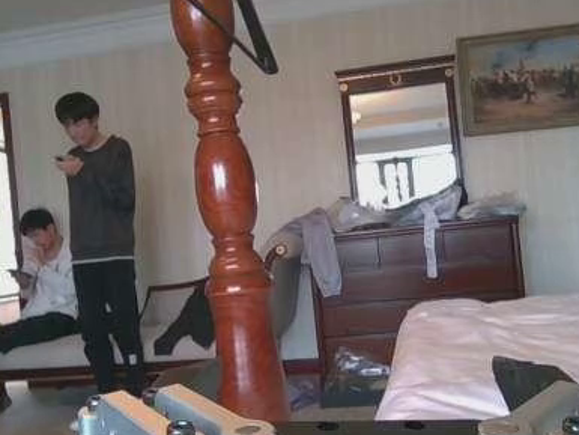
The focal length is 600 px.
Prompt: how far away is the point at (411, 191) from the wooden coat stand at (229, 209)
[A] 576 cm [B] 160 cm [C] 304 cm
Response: [C]

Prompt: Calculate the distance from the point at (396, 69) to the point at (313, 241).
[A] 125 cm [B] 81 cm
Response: [A]

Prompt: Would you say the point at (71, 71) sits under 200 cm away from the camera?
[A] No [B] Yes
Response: [A]

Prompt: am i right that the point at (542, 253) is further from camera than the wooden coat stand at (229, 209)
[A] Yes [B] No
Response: [A]

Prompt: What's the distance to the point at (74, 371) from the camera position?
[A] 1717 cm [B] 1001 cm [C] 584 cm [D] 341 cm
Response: [D]

